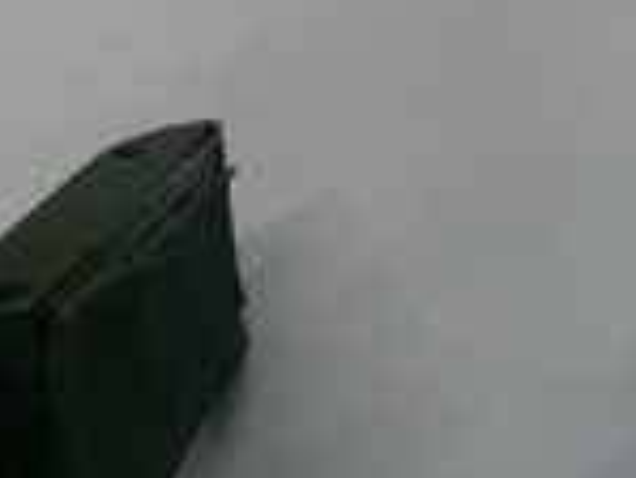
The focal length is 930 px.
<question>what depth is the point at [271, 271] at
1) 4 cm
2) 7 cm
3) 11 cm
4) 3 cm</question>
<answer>3</answer>
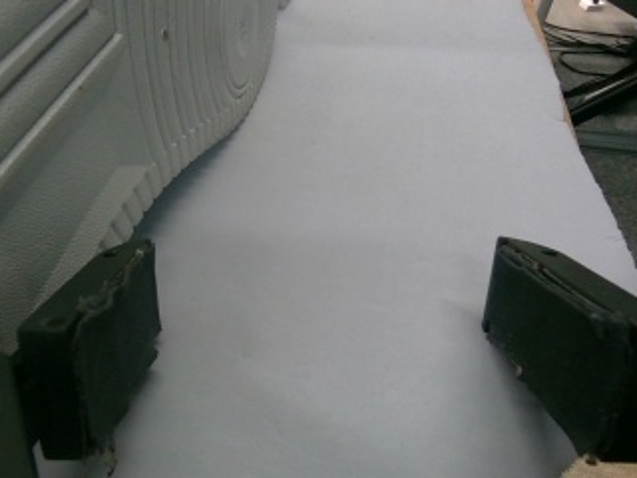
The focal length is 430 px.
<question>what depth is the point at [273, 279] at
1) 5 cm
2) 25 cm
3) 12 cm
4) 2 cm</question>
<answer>3</answer>
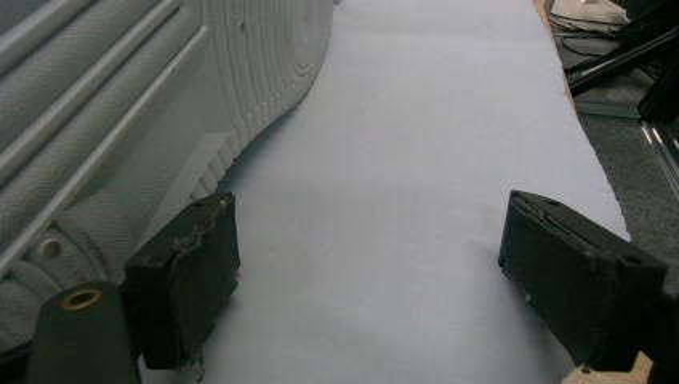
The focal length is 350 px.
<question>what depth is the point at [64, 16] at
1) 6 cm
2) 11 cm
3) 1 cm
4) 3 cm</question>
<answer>1</answer>
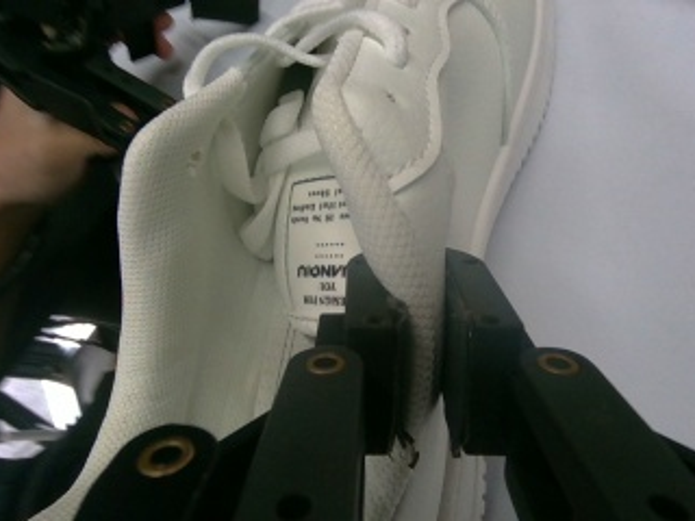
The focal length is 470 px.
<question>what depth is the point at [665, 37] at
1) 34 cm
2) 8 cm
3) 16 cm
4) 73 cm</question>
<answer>3</answer>
